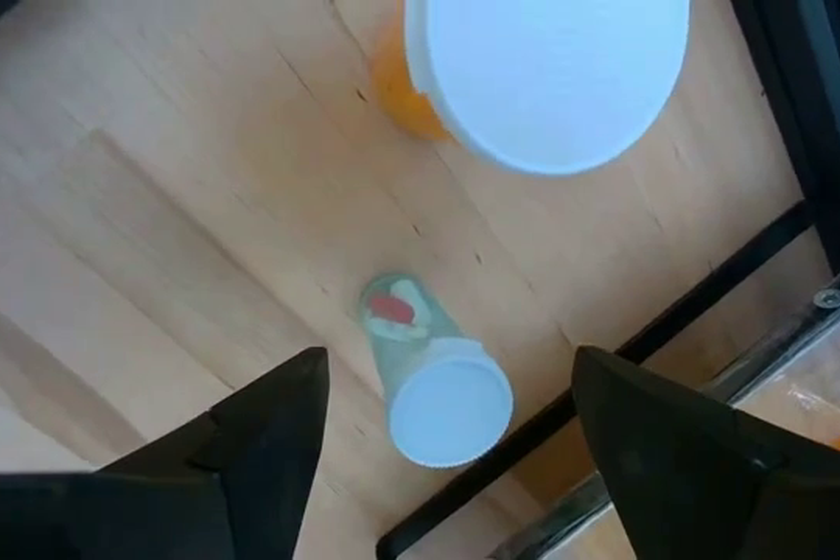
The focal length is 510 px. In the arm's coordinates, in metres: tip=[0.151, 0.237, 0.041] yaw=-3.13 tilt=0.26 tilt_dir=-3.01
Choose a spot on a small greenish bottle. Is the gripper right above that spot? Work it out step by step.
Small greenish bottle: at (436, 408)
Spot straight below the gripper: (447, 372)
Offset right in the picture ≈ -0.006 m
Offset up in the picture ≈ -0.003 m
Picture right, in the arm's axes = (cos(yaw), sin(yaw)) = (cos(-3.13), sin(-3.13)) = (-1.000, -0.012)
Picture up, in the arm's axes = (-sin(yaw), cos(yaw)) = (0.012, -1.000)
Move = offset right × picture right + offset up × picture up = -0.006 × (-1.000, -0.012) + (-0.003) × (0.012, -1.000) = (0.006, 0.003) m
Target = tip + move = (0.151, 0.237) + (0.006, 0.003) = (0.157, 0.240) m
Distance to move = √(0.006² + 0.003²) = 0.007 m
Lined up (within 0.02 m)? 0.007 < 0.02, so yes
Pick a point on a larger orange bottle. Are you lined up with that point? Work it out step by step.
Larger orange bottle: at (545, 72)
Spot straight below the gripper: (447, 372)
Offset right in the picture ≈ 0.008 m
Offset up in the picture ≈ 0.059 m
Picture right, in the arm's axes = (cos(yaw), sin(yaw)) = (cos(-3.13), sin(-3.13)) = (-1.000, -0.012)
Picture up, in the arm's axes = (-sin(yaw), cos(yaw)) = (0.012, -1.000)
Move = offset right × picture right + offset up × picture up = 0.008 × (-1.000, -0.012) + 0.059 × (0.012, -1.000) = (-0.007, -0.059) m
Target = tip + move = (0.151, 0.237) + (-0.007, -0.059) = (0.144, 0.178) m
Distance to move = √((-0.007)² + (-0.059)²) = 0.059 m
Lined up (within 0.02 m)? 0.059 ≥ 0.02, so no
